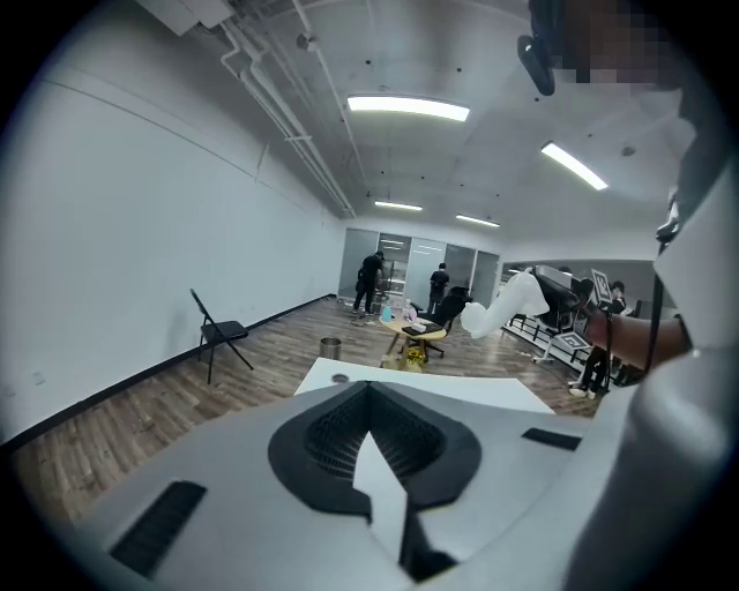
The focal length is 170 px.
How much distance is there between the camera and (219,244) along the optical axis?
1.622 metres

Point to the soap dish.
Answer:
[501, 309]

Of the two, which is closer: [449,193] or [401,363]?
[401,363]

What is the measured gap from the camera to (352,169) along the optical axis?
12.728 feet

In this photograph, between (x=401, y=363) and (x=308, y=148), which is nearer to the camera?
(x=401, y=363)

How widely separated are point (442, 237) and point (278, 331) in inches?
203.56

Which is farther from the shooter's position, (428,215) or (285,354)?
(428,215)

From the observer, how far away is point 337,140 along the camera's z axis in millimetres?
2813

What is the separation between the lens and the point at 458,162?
3.018 meters

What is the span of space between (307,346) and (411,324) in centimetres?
149.0

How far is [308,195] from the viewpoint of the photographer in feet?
11.049

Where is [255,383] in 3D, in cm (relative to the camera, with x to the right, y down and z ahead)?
(-102.7, 81.6, 134.2)

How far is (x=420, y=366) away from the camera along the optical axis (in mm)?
1629

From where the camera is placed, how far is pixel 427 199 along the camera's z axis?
5053 mm

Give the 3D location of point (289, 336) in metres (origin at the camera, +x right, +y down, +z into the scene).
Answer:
(-1.165, 0.615, 2.427)

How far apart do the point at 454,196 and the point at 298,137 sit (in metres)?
4.503

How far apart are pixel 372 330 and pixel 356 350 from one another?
908mm

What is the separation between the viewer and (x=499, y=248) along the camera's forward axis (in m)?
4.764
